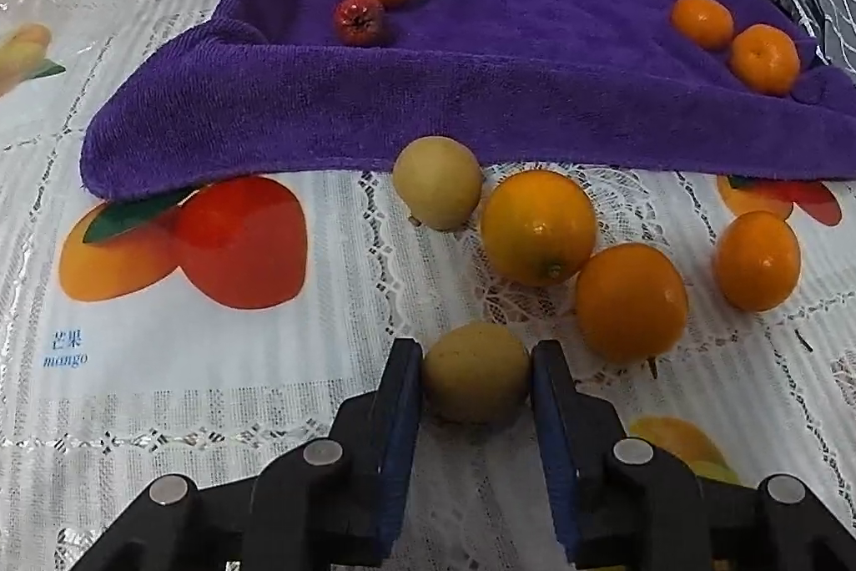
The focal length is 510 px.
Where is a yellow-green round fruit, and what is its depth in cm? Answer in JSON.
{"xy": [475, 386], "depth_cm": 10.9}
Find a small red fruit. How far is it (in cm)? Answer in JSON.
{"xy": [360, 19], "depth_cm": 19.9}
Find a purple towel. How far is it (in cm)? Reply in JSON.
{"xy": [526, 63], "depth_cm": 16.3}
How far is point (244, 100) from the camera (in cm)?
14.5
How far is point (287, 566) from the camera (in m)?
0.052
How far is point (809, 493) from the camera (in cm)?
6.1
